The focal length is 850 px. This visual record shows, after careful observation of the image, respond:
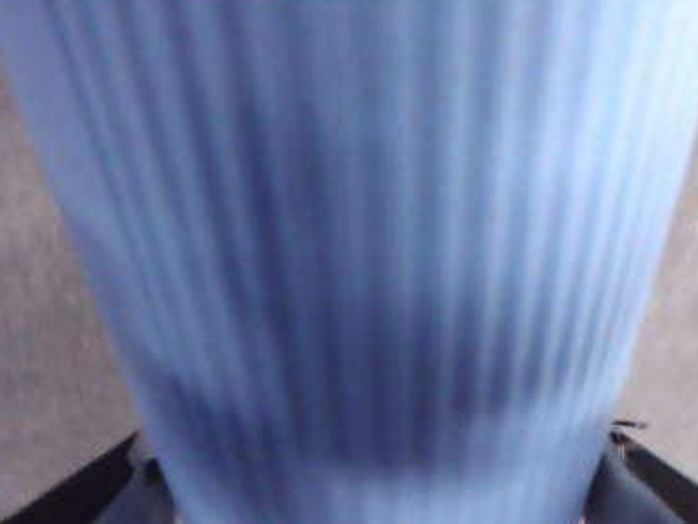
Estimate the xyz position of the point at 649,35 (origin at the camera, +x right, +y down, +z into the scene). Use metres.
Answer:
(0.022, -0.016, 0.062)

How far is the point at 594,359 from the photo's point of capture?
0.084 meters

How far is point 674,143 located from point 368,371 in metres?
0.033

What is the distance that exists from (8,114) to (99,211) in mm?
119

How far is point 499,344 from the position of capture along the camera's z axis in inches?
2.93

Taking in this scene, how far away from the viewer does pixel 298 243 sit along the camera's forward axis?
0.066 m

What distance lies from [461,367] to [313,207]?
0.071ft

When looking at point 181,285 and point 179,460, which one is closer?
point 181,285

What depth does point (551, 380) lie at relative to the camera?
0.081 m

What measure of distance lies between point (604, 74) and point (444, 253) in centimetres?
1.8

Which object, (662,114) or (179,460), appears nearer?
(662,114)

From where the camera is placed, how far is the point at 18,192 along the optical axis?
0.185 meters

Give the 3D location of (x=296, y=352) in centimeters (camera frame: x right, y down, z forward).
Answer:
(-0.4, 0.8, 7.3)

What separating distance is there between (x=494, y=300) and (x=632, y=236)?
0.050ft

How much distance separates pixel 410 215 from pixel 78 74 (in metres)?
0.026

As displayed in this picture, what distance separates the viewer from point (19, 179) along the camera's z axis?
184 millimetres

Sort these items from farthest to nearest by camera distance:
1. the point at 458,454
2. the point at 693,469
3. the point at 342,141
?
the point at 693,469
the point at 458,454
the point at 342,141

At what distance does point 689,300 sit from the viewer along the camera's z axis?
46.7 cm

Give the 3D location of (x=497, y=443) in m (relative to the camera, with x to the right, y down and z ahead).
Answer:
(0.015, 0.018, 0.084)

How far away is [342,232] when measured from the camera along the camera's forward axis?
2.54 inches

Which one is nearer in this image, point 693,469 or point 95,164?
point 95,164

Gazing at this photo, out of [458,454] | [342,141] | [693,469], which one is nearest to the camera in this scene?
[342,141]

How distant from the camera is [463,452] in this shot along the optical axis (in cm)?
8.3
